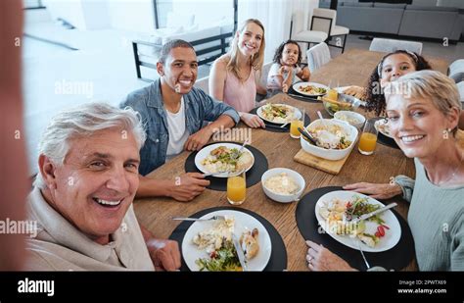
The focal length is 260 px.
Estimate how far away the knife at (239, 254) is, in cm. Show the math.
Edges: (233, 233), (246, 270)
Actual size across the view ≈ 9.6 cm
Apparent size = √((246 − 233)² + (270 − 233)²) = 39 px
Distance from the camera = focal length × actual size ÷ apparent size = 260 × 9.6 ÷ 39 = 64.0 cm
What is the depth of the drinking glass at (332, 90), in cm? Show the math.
Edges: (332, 80), (328, 99)
Actual size across the view ≈ 11.1 cm
Apparent size = √((332 − 328)² + (99 − 80)²) = 19 px
Distance from the camera = focal length × actual size ÷ apparent size = 260 × 11.1 ÷ 19 = 151.9 cm
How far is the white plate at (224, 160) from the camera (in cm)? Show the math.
Edges: (194, 161), (254, 158)
Actual size across the view ≈ 24.6 cm
Apparent size = √((254 − 194)² + (161 − 158)²) = 60 px
Distance from the camera = focal length × actual size ÷ apparent size = 260 × 24.6 ÷ 60 = 106.6 cm
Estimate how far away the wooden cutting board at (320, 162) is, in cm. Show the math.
Edges: (293, 157), (345, 162)
Actual size across the view ≈ 20.6 cm
Apparent size = √((345 − 293)² + (162 − 157)²) = 52 px
Distance from the camera = focal length × actual size ÷ apparent size = 260 × 20.6 ÷ 52 = 103.0 cm
